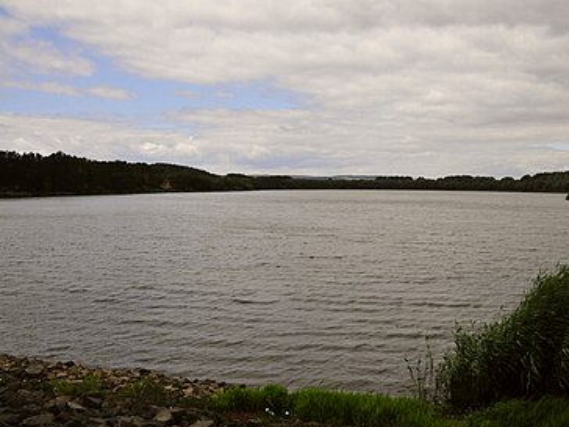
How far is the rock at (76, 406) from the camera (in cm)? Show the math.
Endpoints: (65, 403), (86, 410)
True size ≈ 33.2 cm
Apparent size = √((86 - 65)² + (410 - 403)²) = 22 px
Focal length ≈ 670 px
Distance = focal length × true size / apparent size = 670 × 33.2 / 22 = 1011.1 cm
